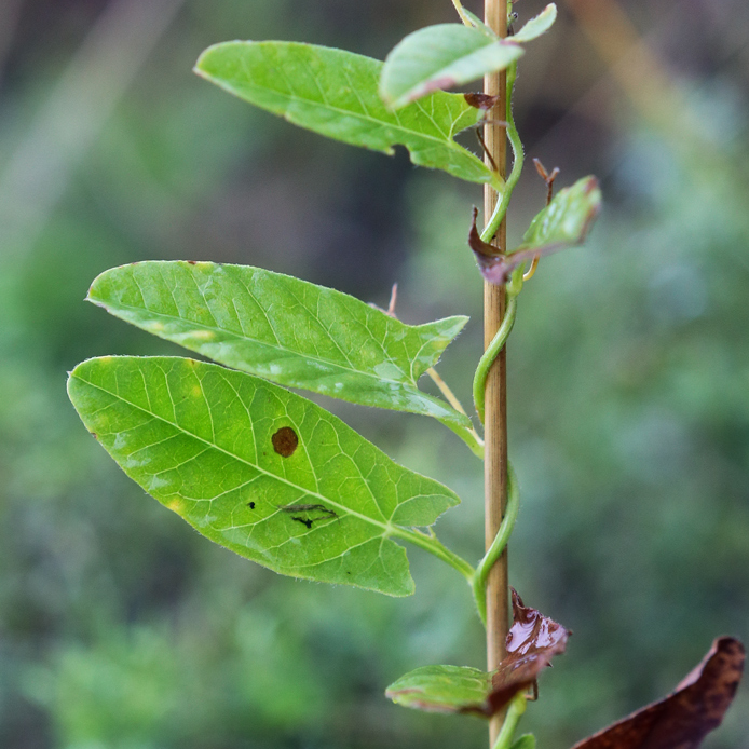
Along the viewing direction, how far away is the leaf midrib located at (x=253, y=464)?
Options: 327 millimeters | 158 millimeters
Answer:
158 millimeters
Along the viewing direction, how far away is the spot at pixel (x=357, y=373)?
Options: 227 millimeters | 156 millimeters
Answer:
156 millimeters
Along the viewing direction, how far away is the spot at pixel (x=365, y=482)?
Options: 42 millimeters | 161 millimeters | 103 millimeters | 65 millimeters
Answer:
161 millimeters
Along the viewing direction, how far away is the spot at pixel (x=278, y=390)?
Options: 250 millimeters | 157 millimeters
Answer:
157 millimeters
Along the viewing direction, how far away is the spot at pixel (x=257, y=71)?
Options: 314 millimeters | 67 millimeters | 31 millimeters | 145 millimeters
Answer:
145 millimeters
